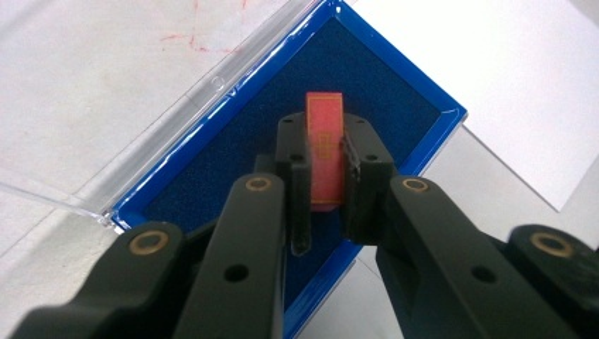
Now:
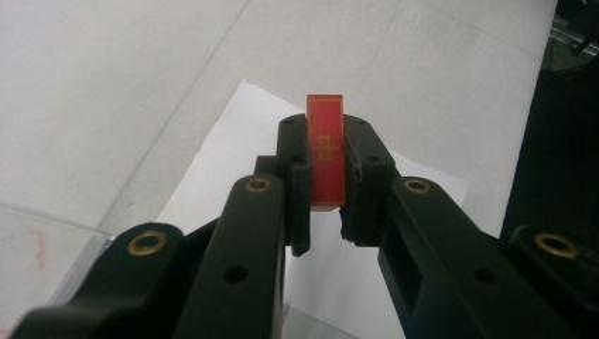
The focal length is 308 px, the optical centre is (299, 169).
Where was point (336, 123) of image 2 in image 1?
moved
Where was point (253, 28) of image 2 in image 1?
out of view
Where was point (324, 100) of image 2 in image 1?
moved
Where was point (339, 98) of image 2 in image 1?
moved
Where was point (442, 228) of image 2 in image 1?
on the gripper
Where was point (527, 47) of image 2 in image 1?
out of view
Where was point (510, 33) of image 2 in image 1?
out of view
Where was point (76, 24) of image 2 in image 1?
out of view
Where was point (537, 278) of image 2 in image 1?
on the gripper
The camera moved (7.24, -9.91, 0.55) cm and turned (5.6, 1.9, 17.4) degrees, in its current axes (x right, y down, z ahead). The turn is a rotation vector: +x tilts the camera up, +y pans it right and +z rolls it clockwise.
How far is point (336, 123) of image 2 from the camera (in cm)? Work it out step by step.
Match in image 1: it moved, so can't triangulate
Depth by eye ≈ 10.5 cm
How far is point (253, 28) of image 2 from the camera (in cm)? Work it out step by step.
Match in image 1: out of view, so can't triangulate
Depth by eye ≈ 19.6 cm
